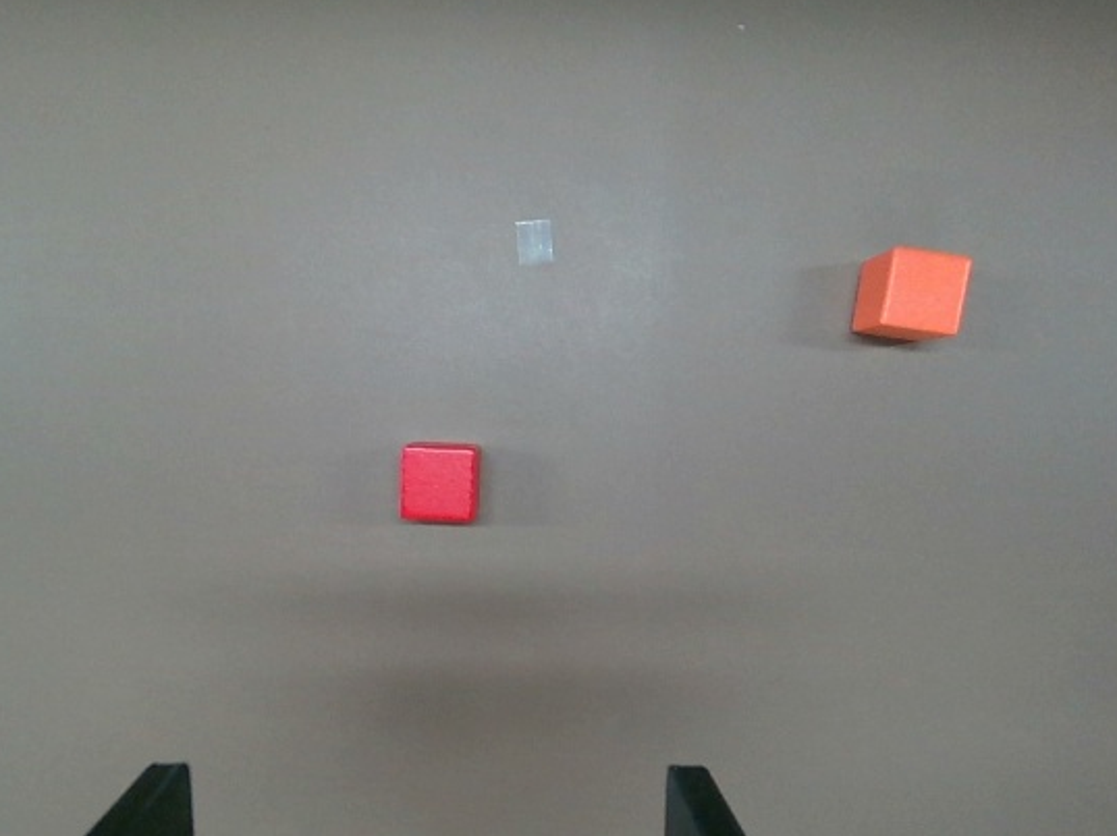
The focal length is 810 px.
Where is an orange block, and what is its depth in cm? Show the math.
Pixel: (912, 289)
Edge pixels: (905, 338), (918, 250)
Apparent size = √((918 − 905)² + (338 − 250)²) = 89 px
Physical size ≈ 5.4 cm
Depth = focal length × physical size ÷ apparent size = 810 × 5.4 ÷ 89 = 49.1 cm
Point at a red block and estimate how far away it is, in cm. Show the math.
Pixel: (441, 471)
Edge pixels: (402, 481), (479, 484)
Apparent size = √((479 − 402)² + (484 − 481)²) = 77 px
Physical size ≈ 5.0 cm
Depth = focal length × physical size ÷ apparent size = 810 × 5.0 ÷ 77 = 52.6 cm
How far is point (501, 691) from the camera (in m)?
0.59
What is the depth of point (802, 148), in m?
0.54
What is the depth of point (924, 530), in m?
0.56
